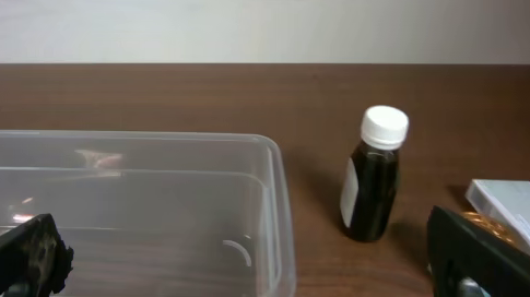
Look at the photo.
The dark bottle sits 21cm from the gripper's fingertips.
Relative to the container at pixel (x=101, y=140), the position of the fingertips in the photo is lower.
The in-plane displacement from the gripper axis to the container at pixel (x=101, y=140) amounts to 10cm to the left and 6cm down.
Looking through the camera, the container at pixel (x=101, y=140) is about 27cm away.
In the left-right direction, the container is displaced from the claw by 10cm to the left.
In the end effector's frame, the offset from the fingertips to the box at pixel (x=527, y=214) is 24cm to the right, 13cm down and 15cm forward.
